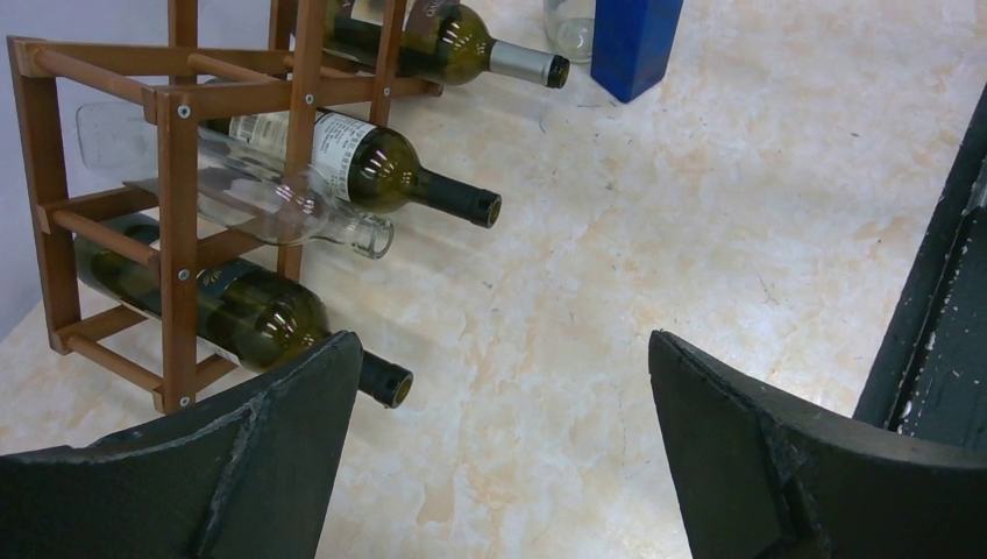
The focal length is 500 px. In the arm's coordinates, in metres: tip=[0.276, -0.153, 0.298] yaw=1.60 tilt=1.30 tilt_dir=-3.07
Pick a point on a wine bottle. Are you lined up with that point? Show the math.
Wine bottle: at (251, 309)
Going straight down, the gripper lands at: (557, 449)
Error right in the picture ~ -0.210 m
Error up in the picture ~ 0.088 m
Picture right, in the arm's axes = (cos(yaw), sin(yaw)) = (cos(1.60), sin(1.60)) = (-0.029, 1.000)
Picture up, in the arm's axes = (-sin(yaw), cos(yaw)) = (-1.000, -0.029)
Move = error right * picture right + error up * picture up = -0.210 * (-0.029, 1.000) + 0.088 * (-1.000, -0.029) = (-0.082, -0.213) m
Goal = tip + move = (0.276, -0.153) + (-0.082, -0.213) = (0.194, -0.366) m
Distance to move = sqrt((-0.082)**2 + (-0.213)**2) = 0.228 m
Lined up (within 0.02 m)? 0.228 >= 0.02, so no
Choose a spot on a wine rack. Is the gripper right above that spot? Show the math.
Wine rack: at (178, 211)
Going straight down, the gripper lands at: (557, 449)
Error right in the picture ~ -0.211 m
Error up in the picture ~ 0.120 m
Picture right, in the arm's axes = (cos(yaw), sin(yaw)) = (cos(1.60), sin(1.60)) = (-0.029, 1.000)
Picture up, in the arm's axes = (-sin(yaw), cos(yaw)) = (-1.000, -0.029)
Move = error right * picture right + error up * picture up = -0.211 * (-0.029, 1.000) + 0.120 * (-1.000, -0.029) = (-0.114, -0.214) m
Goal = tip + move = (0.276, -0.153) + (-0.114, -0.214) = (0.162, -0.367) m
Distance to move = sqrt((-0.114)**2 + (-0.214)**2) = 0.242 m
Lined up (within 0.02 m)? 0.242 >= 0.02, so no
